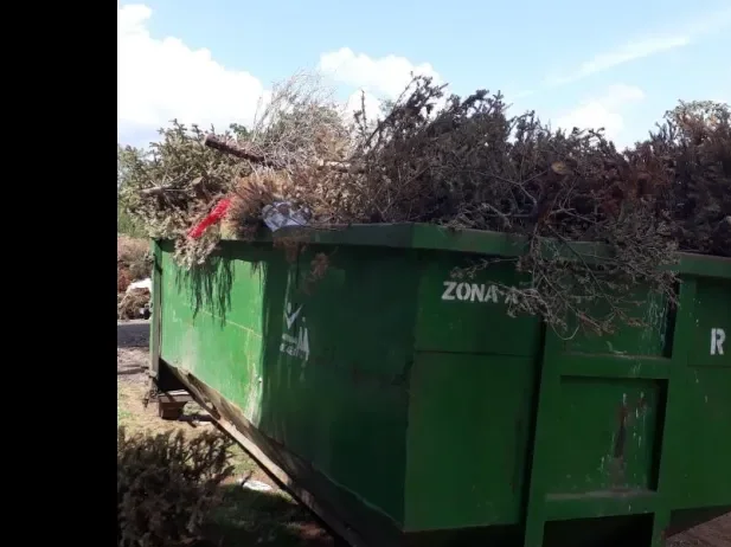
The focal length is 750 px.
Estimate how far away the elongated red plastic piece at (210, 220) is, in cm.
498.8
